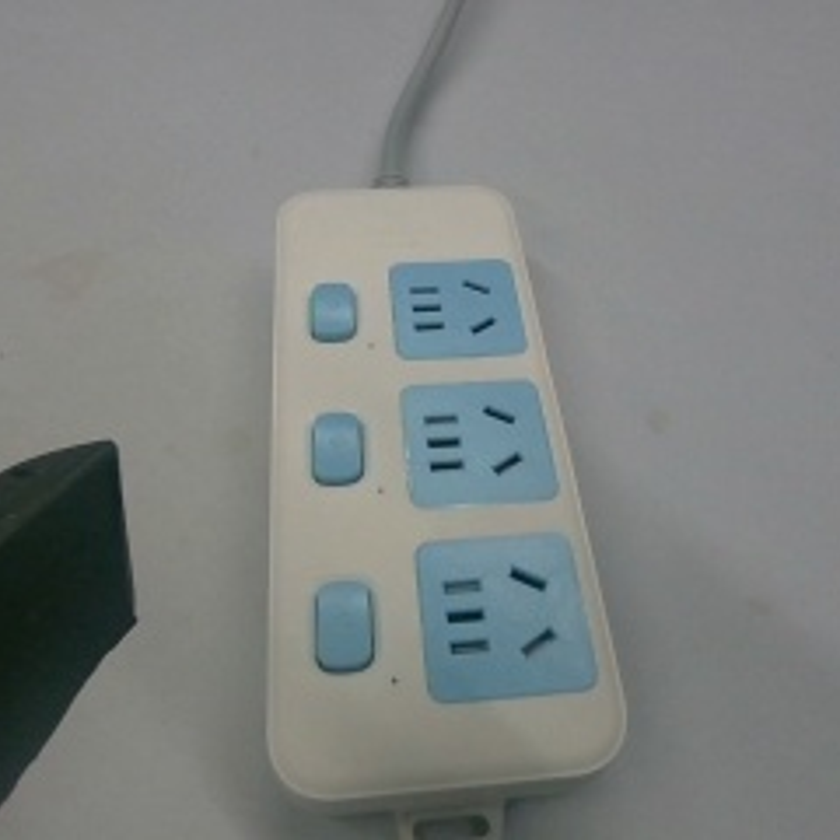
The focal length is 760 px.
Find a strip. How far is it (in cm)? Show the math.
Position in the image: (439, 509)
Opposite edges: (271, 511), (582, 511)
Size in pixels = 582 - 271 = 311 px
Actual size: about 7.0 cm
Distance from the camera = focal length * actual size / size in pixels = 760 * 7.0 / 311 = 17.1 cm
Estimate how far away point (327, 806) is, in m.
0.14
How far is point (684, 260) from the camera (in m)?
0.26
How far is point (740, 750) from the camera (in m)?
0.17
